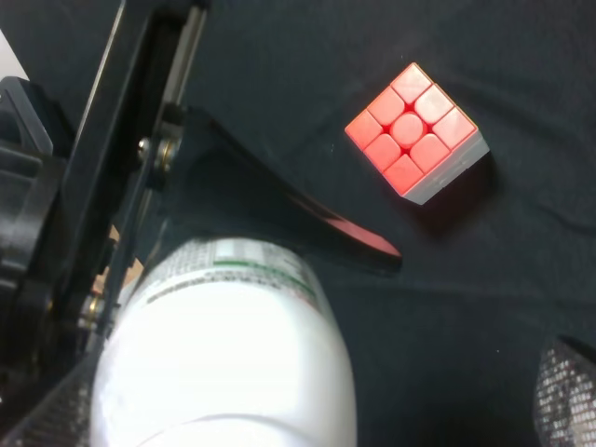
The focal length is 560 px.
### delta depth the spot at [328, 53] vs the spot at [124, 401]? In cm, please. Roughly is fine. Don't use digits.
thirty-one centimetres

### what's the real distance the spot at [124, 401] to the spot at [105, 22]
In cm, please. Roughly is fine. Don't use digits.
forty-seven centimetres

### The spot at [322, 61] — depth? In cm, please. Roughly is fine. Don't use digits.
forty-one centimetres

### What's nearer the camera in this picture, the spot at [105, 22] or the spot at [104, 98]?
the spot at [104, 98]

### Which one's nearer, the spot at [590, 31] or the spot at [224, 91]?
the spot at [590, 31]

